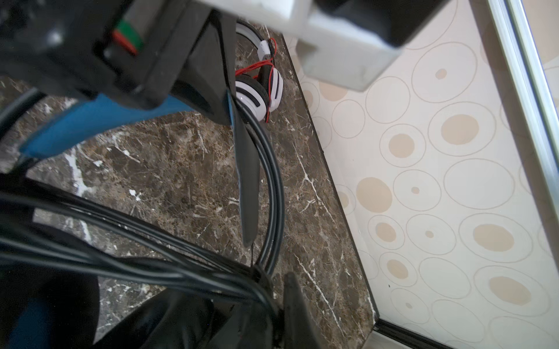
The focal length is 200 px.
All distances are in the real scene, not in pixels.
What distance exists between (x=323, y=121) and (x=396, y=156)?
234 mm

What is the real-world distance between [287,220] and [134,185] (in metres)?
0.33

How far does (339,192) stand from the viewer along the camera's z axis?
0.66 metres

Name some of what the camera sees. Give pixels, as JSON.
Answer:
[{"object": "black cord", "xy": [274, 193]}]

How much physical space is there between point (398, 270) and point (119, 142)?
0.75 m

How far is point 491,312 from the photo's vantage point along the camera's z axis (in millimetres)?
446

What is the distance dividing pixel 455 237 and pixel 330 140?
15.30 inches

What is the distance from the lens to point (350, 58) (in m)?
0.06

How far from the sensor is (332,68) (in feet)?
0.22

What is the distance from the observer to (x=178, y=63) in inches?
2.68

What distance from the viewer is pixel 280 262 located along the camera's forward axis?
0.46m

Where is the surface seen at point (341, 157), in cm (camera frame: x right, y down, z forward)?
(19.9, -4.4, 62.4)

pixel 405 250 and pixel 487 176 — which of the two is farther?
pixel 405 250

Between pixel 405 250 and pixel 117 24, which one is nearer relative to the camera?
pixel 117 24

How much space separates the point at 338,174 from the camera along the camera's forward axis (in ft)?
2.12

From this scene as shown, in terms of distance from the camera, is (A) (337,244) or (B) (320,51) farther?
(A) (337,244)

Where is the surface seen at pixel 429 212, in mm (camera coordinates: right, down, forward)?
(371, 94, 485)

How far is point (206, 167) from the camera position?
403 millimetres
